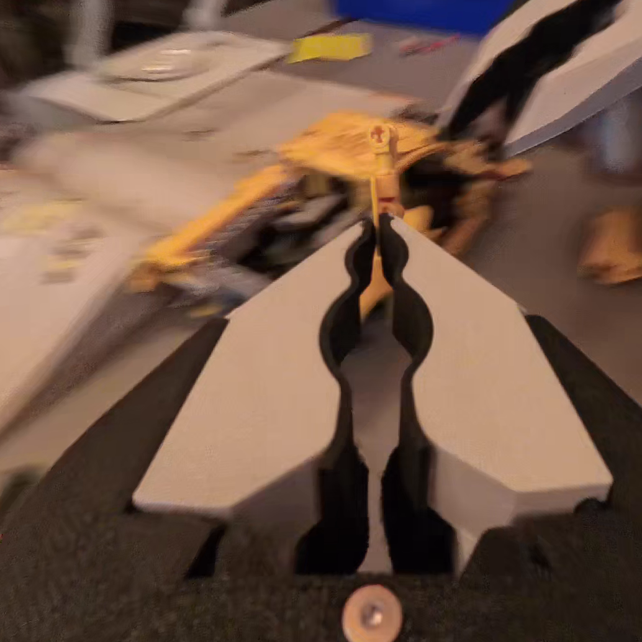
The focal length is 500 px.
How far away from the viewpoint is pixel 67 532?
2.70 inches

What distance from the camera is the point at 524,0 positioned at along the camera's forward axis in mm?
203

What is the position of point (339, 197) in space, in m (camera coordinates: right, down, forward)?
(0.013, -0.069, 0.264)

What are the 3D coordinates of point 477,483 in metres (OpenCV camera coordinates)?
(0.022, 0.021, 0.067)

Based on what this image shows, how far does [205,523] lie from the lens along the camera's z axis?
0.222 ft

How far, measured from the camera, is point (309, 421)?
78 mm

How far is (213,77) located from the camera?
513 mm

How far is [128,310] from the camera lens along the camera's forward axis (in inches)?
10.93

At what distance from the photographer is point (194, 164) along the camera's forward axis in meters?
0.349

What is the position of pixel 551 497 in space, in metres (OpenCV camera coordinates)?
(0.031, 0.022, 0.064)

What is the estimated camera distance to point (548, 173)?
334 mm

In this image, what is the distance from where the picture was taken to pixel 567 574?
57 mm
